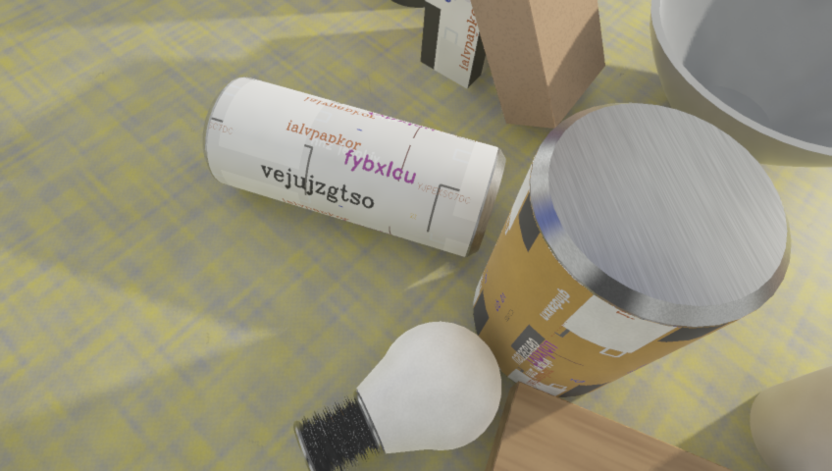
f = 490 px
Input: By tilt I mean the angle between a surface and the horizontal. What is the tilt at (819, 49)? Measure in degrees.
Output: 52 degrees
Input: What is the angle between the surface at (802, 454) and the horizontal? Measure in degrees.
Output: 88 degrees
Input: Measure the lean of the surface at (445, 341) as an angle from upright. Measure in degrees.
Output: 63 degrees
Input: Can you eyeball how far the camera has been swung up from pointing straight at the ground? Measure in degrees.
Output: 28 degrees
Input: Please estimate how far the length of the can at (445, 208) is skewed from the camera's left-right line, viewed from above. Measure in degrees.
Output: 17 degrees
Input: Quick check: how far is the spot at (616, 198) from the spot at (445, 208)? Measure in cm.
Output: 8 centimeters
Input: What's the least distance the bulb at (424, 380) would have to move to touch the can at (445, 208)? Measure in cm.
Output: 3 centimeters
